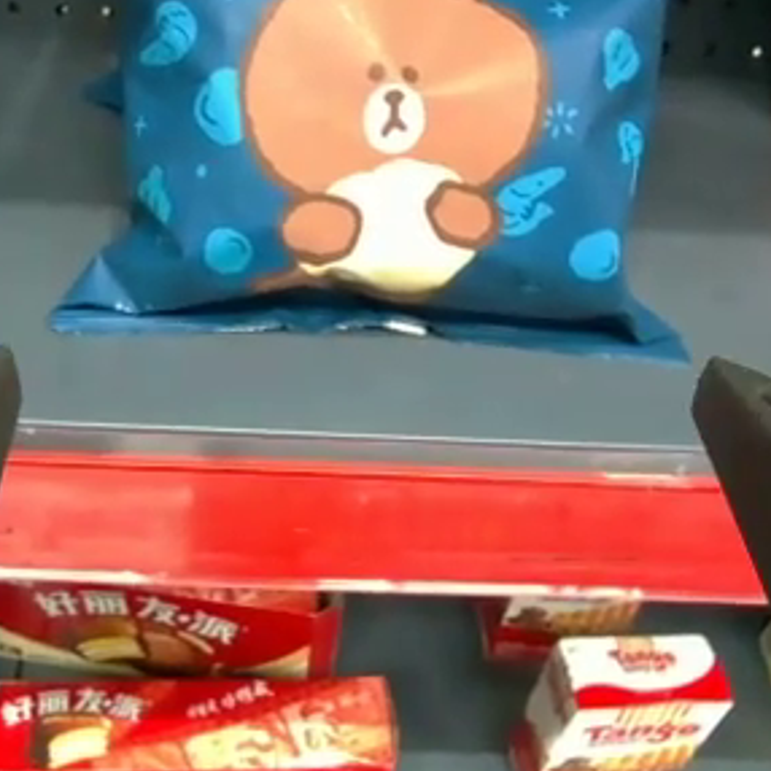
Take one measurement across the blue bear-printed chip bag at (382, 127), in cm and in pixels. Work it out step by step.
Actual size ~ 16.2 cm
Endpoints: (126, 116), (646, 139)
Size in the image = sqrt((646 - 126)**2 + (139 - 116)**2) = 521 px
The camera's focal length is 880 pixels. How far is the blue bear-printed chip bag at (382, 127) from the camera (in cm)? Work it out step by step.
Depth = focal length * actual size / size in the image = 880 * 16.2 / 521 = 27.4 cm
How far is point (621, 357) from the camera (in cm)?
29.8
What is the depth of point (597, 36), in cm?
25.6
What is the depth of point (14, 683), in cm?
53.7
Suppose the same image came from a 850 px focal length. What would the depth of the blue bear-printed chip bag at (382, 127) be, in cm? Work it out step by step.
Depth = focal length * actual size / size in the image = 850 * 16.2 / 521 = 26.4 cm
